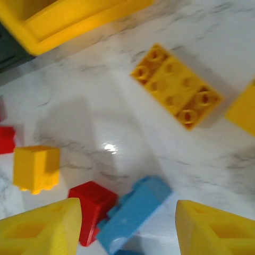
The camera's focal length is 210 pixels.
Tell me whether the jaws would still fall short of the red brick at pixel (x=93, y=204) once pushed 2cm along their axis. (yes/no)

yes

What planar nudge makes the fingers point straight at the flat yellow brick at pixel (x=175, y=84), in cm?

right 3.2, then up 3.9

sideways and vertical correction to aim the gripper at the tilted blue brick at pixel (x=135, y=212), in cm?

right 0.5, then down 4.4

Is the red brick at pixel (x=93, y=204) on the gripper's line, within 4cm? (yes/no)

no

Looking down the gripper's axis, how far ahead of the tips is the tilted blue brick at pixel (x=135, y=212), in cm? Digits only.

4.1

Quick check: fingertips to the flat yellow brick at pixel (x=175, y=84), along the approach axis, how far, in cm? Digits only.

7.7

